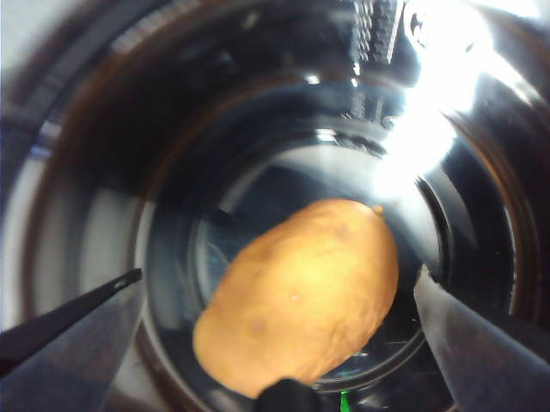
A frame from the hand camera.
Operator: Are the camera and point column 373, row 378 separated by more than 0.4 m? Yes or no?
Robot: No.
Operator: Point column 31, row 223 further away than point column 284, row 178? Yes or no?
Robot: No.
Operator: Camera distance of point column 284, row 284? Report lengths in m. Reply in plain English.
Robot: Approximately 0.140 m.
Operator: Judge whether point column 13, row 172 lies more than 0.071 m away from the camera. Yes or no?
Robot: Yes.
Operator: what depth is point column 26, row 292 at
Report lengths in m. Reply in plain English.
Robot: It's about 0.140 m away.
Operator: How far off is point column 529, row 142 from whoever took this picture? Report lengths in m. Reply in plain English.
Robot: Somewhere near 0.145 m.
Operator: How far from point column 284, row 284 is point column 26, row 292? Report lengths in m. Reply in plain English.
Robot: Best guess: 0.093 m.
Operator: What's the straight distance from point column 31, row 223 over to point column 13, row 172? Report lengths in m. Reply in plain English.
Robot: Around 0.020 m.
